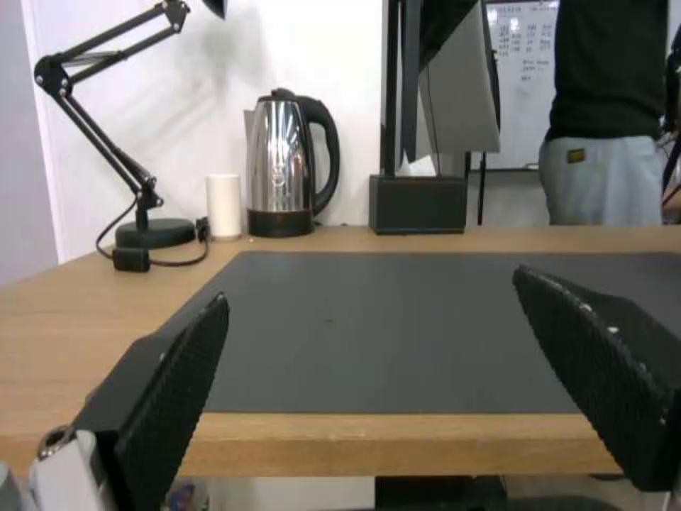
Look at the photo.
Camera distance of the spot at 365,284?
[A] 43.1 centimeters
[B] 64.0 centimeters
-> A
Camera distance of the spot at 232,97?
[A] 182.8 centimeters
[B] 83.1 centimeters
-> B
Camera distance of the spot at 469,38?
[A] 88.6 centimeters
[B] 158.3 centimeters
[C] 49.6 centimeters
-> B
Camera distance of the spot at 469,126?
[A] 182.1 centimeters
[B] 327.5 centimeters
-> A
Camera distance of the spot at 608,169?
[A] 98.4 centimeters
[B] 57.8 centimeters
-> A
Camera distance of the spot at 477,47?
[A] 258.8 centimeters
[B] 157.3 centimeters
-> B
